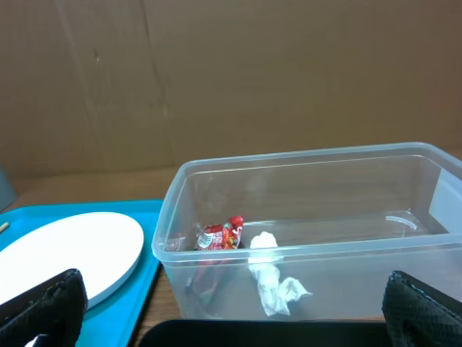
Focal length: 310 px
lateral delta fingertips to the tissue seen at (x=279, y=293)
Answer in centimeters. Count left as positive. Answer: -4.1
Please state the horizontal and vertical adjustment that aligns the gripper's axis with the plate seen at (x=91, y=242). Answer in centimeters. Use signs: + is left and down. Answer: [19.5, 19.2]
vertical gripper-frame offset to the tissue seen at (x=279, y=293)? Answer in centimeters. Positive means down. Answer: 14.4
